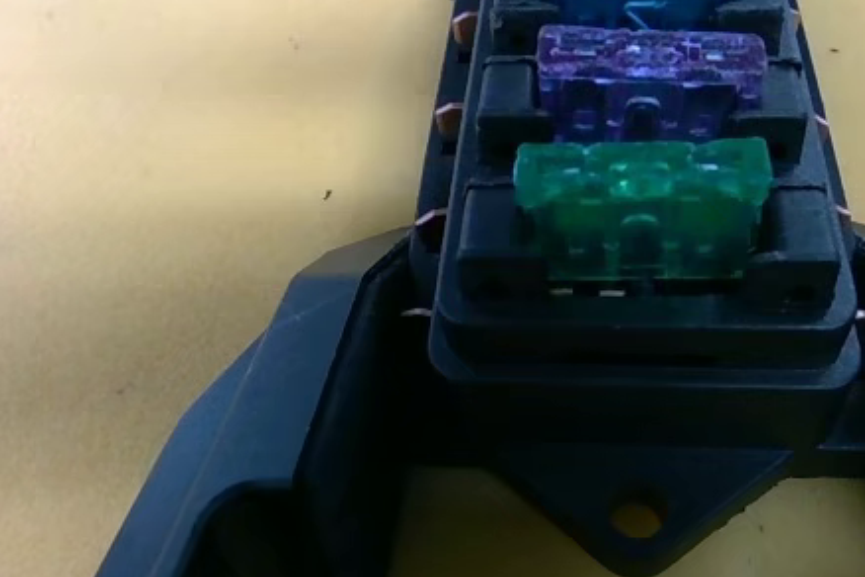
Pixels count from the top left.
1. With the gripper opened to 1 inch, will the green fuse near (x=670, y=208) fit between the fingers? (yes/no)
yes
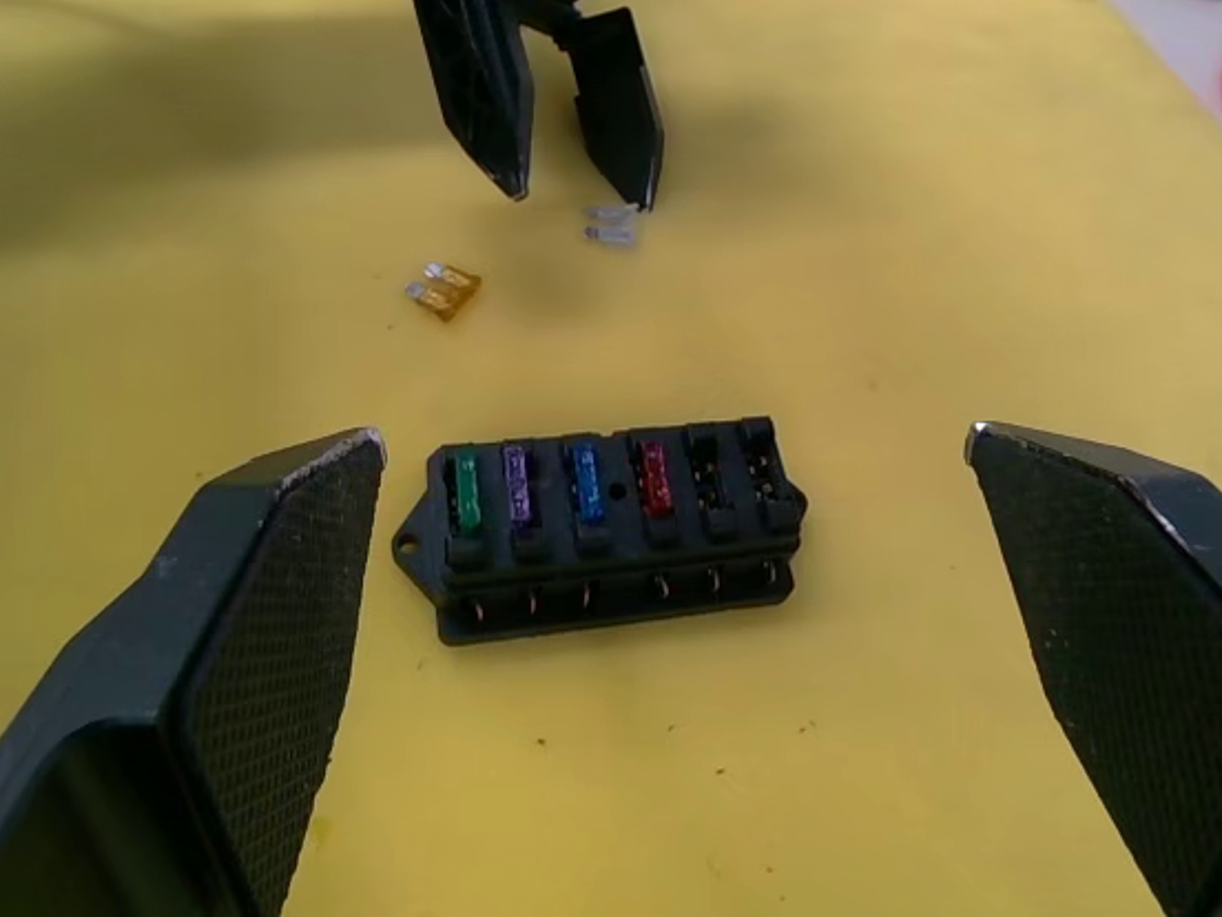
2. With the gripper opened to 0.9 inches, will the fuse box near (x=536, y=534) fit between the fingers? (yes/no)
no
